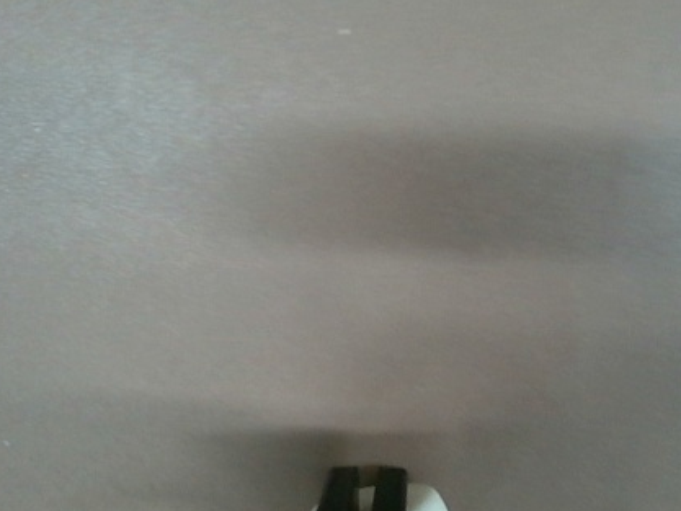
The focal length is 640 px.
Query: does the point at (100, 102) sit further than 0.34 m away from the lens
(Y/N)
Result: N.
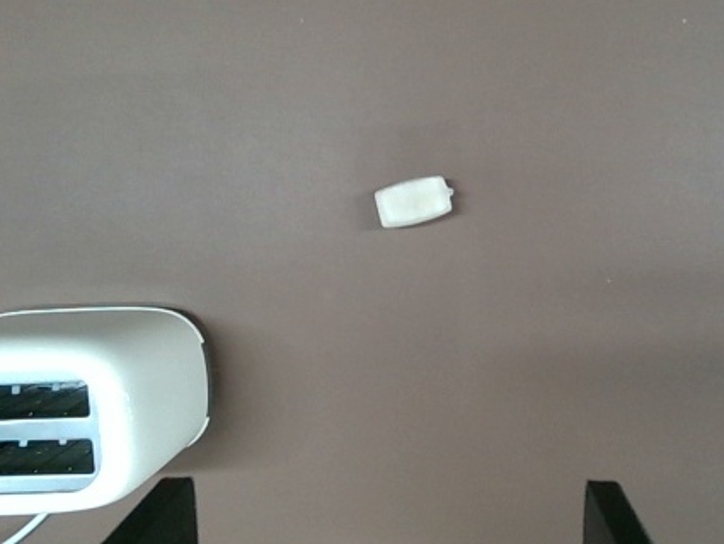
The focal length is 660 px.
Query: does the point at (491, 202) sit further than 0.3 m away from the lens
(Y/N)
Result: Y.
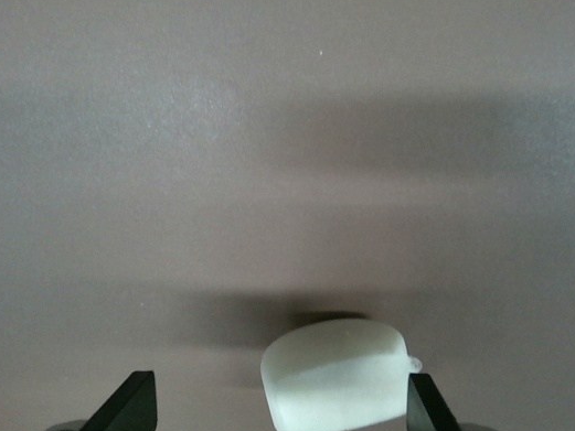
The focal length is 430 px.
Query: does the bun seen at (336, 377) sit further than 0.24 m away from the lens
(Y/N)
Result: N.
